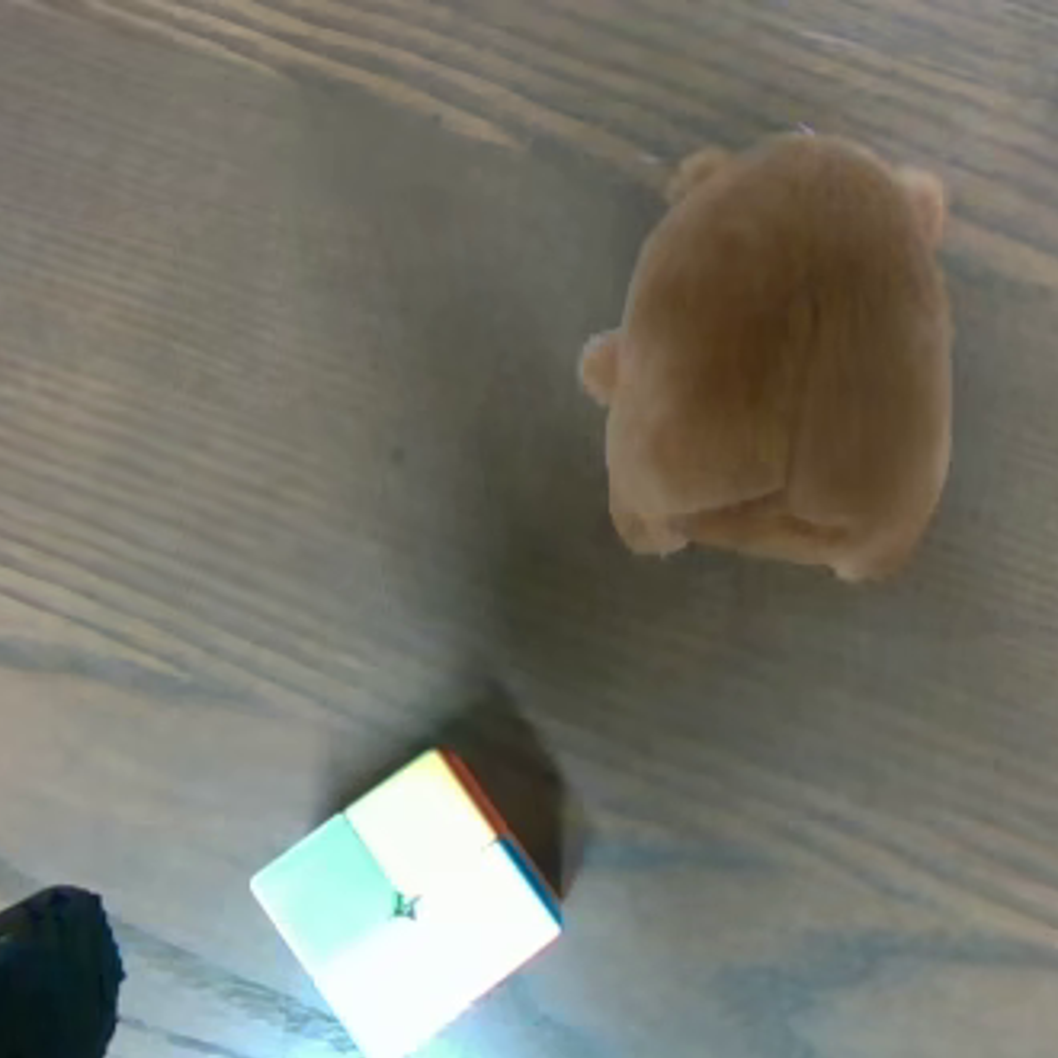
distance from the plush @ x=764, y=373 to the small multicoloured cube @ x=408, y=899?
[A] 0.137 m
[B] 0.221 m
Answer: A
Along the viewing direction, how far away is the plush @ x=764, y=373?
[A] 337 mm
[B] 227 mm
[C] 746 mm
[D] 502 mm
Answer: B
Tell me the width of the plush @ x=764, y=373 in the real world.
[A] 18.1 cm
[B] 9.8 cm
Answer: B
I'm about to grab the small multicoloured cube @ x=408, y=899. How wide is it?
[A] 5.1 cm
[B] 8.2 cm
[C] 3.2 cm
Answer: A
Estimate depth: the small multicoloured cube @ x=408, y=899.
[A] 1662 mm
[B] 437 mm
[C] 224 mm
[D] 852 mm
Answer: C
